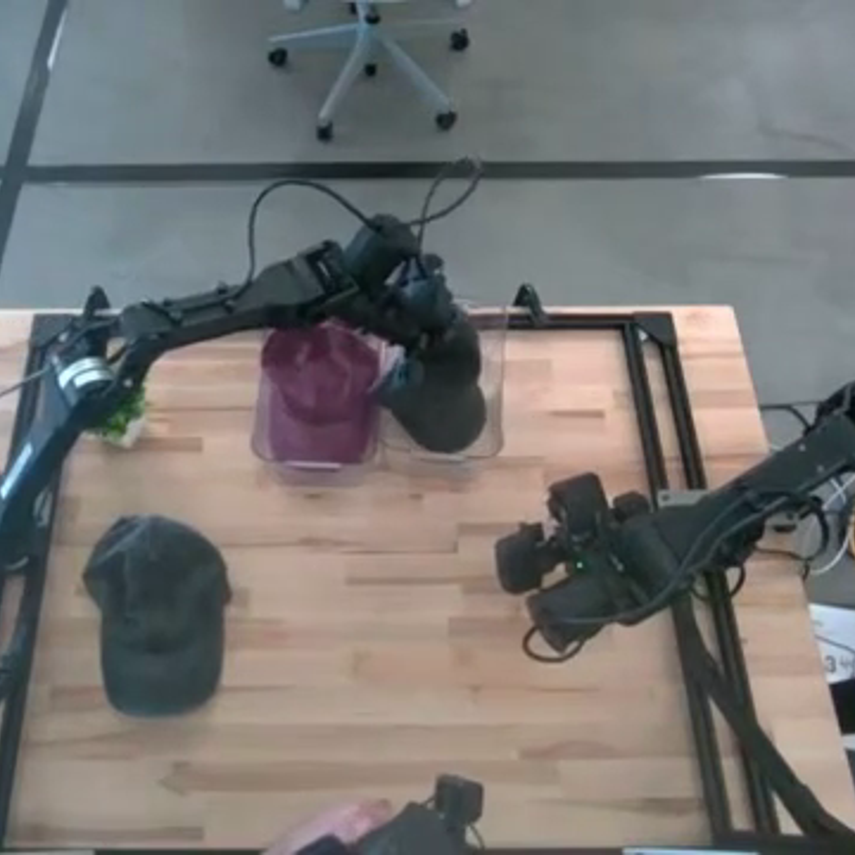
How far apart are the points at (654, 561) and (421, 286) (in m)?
0.399
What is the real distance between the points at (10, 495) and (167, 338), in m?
0.290
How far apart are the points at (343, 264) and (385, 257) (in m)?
0.051
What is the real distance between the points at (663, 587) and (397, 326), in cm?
40.8
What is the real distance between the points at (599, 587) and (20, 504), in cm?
65.5
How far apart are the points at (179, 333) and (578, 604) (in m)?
0.472
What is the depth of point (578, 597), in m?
0.714
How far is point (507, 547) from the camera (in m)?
0.818
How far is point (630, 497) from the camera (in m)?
0.854
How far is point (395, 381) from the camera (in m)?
0.907
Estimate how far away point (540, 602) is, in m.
0.740
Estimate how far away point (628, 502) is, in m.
0.849
